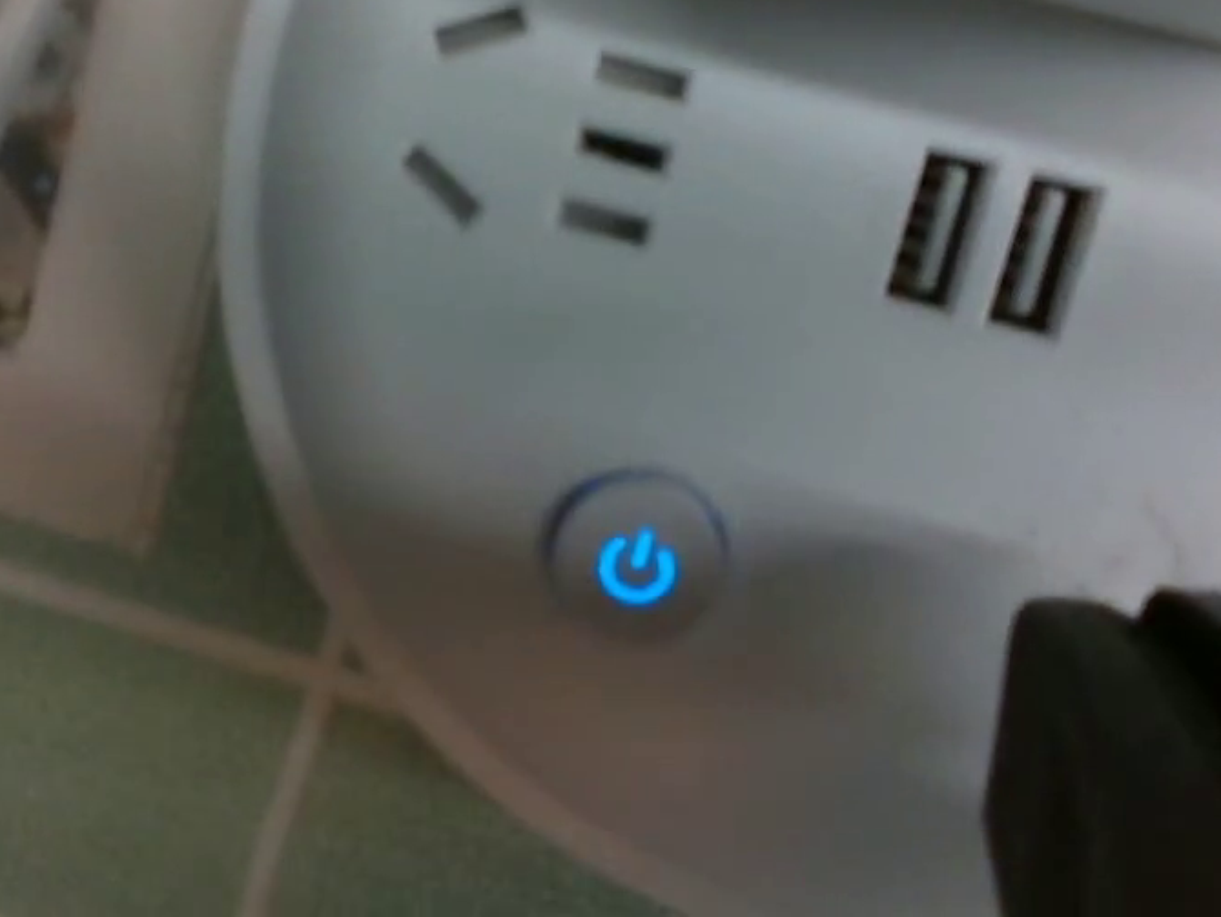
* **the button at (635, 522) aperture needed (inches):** 0.6
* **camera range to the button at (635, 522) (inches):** 5.7
